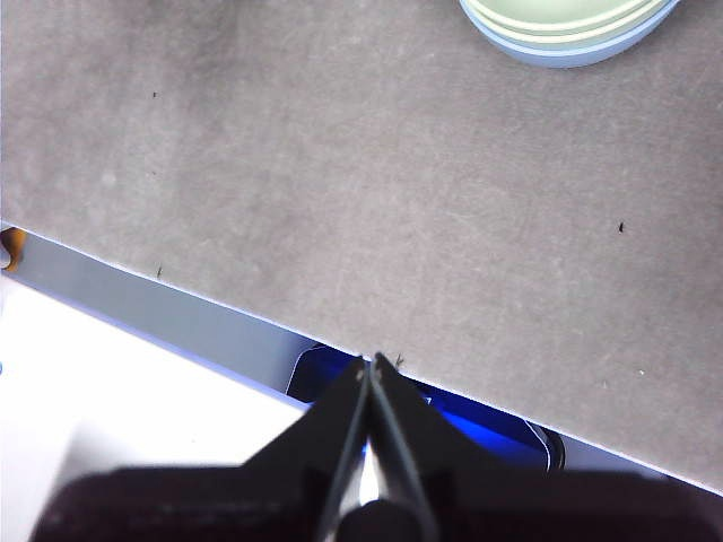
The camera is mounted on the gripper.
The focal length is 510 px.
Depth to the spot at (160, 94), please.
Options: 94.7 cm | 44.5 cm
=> 44.5 cm
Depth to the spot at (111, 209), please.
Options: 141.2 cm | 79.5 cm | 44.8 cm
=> 44.8 cm
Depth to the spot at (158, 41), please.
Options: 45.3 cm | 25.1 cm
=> 45.3 cm
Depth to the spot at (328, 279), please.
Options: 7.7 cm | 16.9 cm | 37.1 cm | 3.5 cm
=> 37.1 cm
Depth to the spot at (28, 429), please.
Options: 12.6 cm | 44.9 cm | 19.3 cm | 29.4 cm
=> 44.9 cm
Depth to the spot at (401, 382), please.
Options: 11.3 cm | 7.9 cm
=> 11.3 cm
